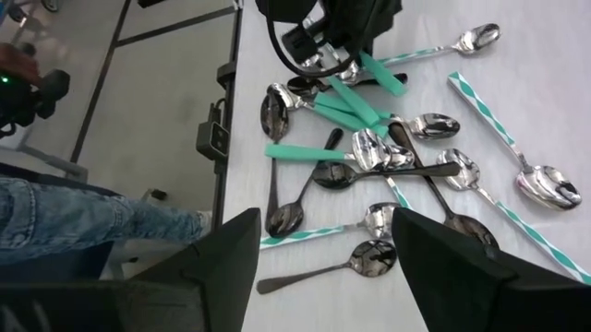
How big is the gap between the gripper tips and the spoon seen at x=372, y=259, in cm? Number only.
24.6

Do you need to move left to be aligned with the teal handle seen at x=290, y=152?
Yes.

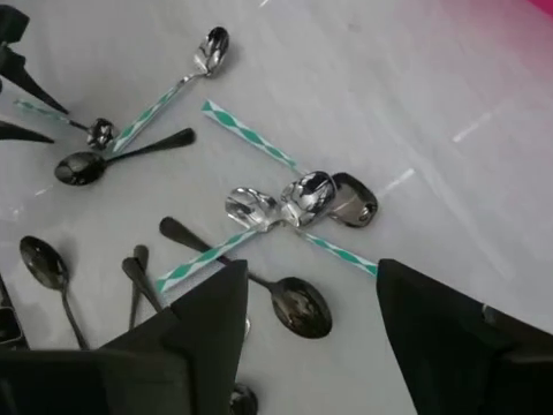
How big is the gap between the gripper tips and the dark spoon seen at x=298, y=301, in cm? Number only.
20.7

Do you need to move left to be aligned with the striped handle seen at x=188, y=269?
Yes.

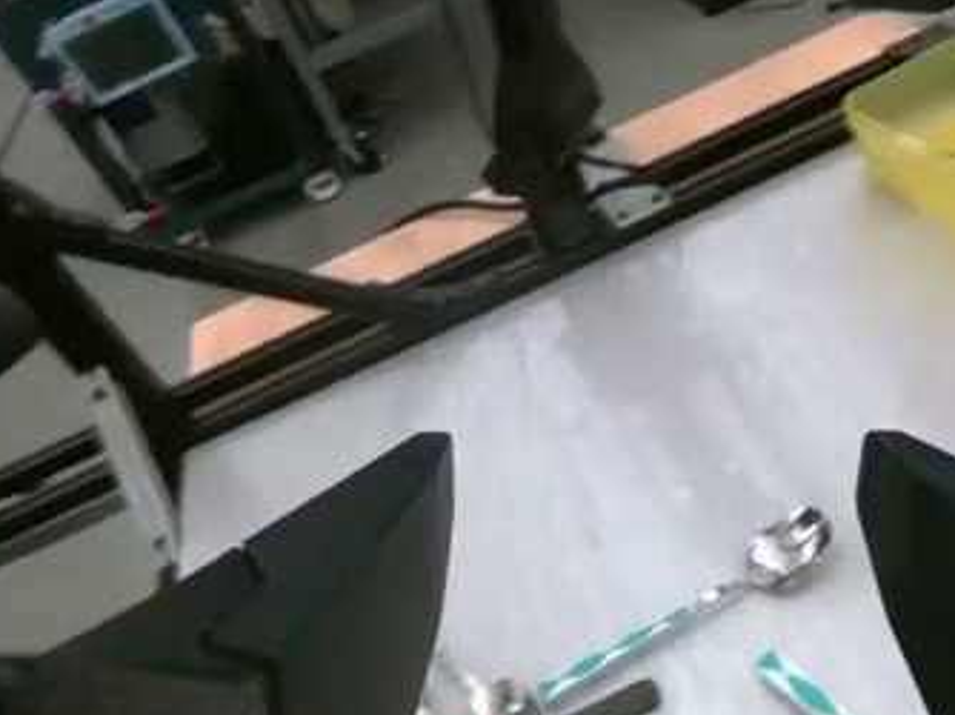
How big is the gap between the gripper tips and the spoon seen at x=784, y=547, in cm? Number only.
40.7

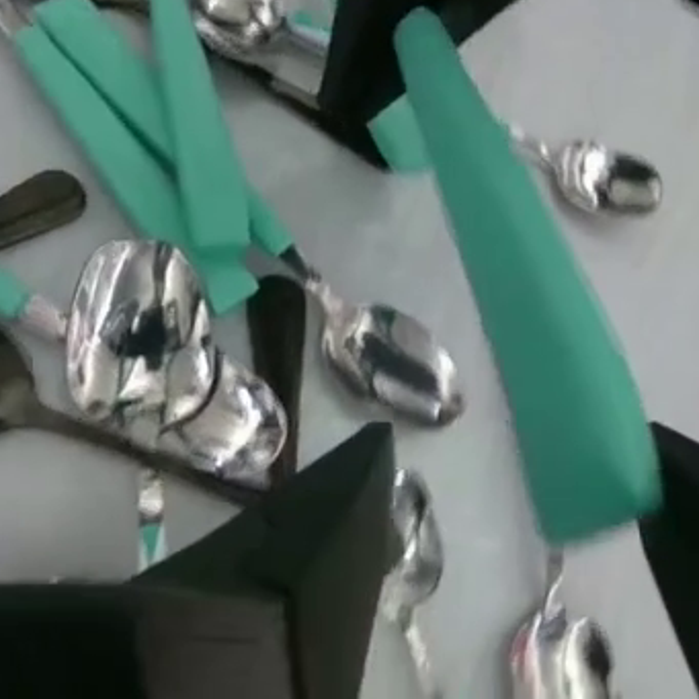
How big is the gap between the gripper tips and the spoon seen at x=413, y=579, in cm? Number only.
12.5

